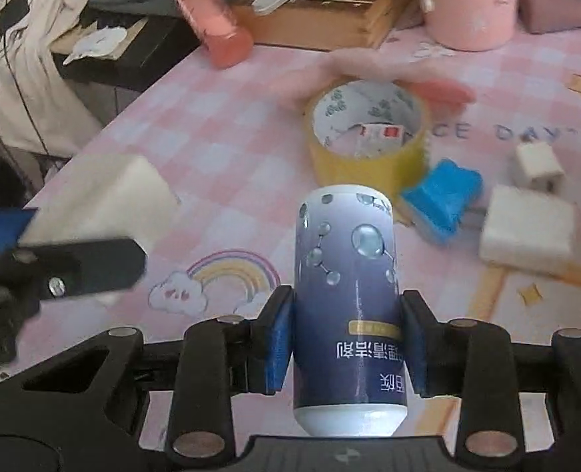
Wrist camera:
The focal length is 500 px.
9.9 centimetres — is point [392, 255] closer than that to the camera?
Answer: No.
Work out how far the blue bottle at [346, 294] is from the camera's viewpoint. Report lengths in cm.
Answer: Its depth is about 12.2 centimetres.
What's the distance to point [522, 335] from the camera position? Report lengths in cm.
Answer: 23.6 centimetres from the camera.
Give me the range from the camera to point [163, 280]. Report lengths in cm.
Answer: 31.4 centimetres from the camera.
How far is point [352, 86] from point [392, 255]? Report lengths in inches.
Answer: Roughly 9.1 inches in a straight line.
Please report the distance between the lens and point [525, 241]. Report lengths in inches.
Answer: It's 9.6 inches away.
